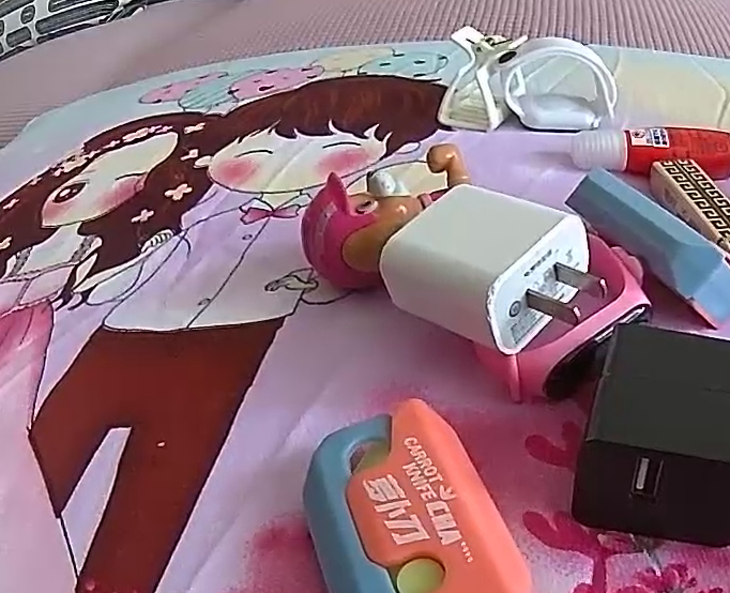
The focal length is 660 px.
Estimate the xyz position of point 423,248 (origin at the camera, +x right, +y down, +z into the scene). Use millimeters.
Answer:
(15, -13, 181)

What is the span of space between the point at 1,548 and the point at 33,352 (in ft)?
0.30

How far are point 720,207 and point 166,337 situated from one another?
0.707 ft

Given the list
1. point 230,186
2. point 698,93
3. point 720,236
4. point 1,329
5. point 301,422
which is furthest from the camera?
point 698,93

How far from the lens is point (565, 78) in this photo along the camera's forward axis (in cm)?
31.5

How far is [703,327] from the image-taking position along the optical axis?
0.646 ft

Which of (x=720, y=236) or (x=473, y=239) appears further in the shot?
(x=720, y=236)

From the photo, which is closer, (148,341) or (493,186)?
(148,341)

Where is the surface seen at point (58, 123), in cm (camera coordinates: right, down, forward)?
(-25.6, -15.6, 49.3)

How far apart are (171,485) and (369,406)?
6.2 cm

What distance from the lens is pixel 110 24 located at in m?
0.95

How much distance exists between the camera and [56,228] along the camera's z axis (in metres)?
0.33

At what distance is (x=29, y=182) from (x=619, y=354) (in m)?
0.38

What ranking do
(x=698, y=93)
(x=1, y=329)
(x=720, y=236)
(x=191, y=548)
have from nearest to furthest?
(x=191, y=548)
(x=720, y=236)
(x=1, y=329)
(x=698, y=93)

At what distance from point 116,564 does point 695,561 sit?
5.95 inches

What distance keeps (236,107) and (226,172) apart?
92 mm

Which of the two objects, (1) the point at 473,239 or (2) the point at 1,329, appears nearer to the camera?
(1) the point at 473,239

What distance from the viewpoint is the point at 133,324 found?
0.804ft

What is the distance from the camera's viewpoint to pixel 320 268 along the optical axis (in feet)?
0.75

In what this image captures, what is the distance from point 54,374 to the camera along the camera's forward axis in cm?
23.1

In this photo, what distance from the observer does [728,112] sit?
32.7 centimetres

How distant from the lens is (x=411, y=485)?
0.14 metres

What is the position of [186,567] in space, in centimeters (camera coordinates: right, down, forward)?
(-4.9, 6.6, 15.6)
